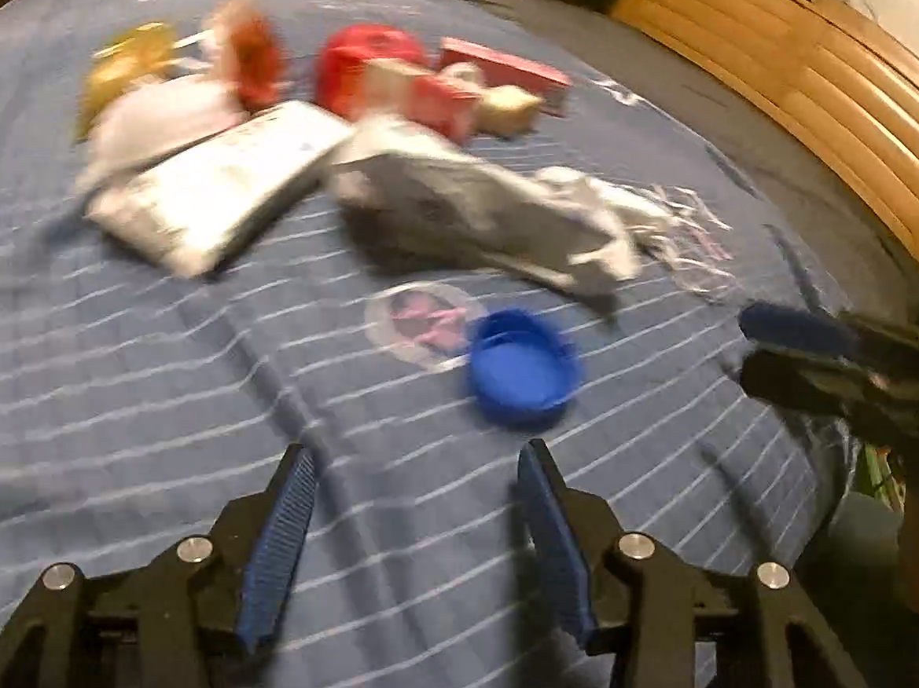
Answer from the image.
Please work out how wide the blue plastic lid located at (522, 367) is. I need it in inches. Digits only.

1.6

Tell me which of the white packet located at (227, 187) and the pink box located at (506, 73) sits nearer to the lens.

white packet

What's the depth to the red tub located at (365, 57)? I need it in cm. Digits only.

24.7

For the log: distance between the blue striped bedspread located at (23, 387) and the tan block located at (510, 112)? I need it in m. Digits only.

0.324

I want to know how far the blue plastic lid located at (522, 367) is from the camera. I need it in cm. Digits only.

16.6

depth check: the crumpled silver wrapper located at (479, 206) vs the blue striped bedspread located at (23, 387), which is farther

crumpled silver wrapper

